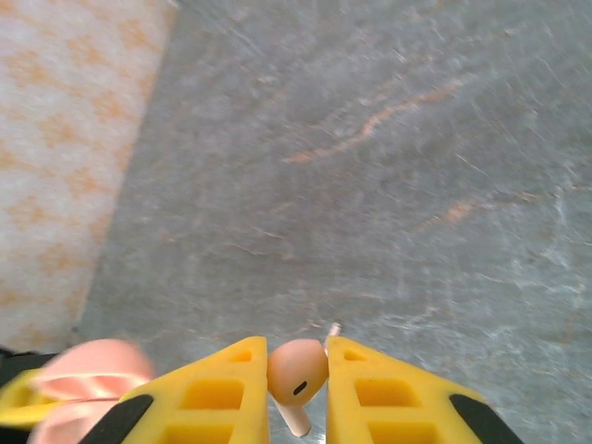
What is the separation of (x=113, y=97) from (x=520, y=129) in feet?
2.143

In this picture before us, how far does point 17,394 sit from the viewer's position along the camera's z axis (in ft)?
0.484

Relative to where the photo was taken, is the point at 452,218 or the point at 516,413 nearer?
the point at 516,413

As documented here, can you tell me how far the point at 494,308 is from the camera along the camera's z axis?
23.3 centimetres

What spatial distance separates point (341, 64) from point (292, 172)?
0.119 meters

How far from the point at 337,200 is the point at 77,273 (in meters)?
0.564

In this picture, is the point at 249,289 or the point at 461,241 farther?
the point at 249,289

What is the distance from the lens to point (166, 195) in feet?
1.676

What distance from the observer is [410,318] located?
264mm

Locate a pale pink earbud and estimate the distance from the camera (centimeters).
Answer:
(298, 370), 8.6 centimeters

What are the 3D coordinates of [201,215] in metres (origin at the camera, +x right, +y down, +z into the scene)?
(-0.123, -0.005, 0.450)

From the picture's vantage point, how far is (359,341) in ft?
0.933

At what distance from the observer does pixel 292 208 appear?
0.359 m

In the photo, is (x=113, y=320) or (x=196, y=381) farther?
(x=113, y=320)

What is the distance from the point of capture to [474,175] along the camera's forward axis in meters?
0.260

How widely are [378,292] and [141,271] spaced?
360mm

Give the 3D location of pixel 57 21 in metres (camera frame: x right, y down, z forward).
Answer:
(-0.384, -0.313, 0.569)

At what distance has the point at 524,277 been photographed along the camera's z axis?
0.742 ft
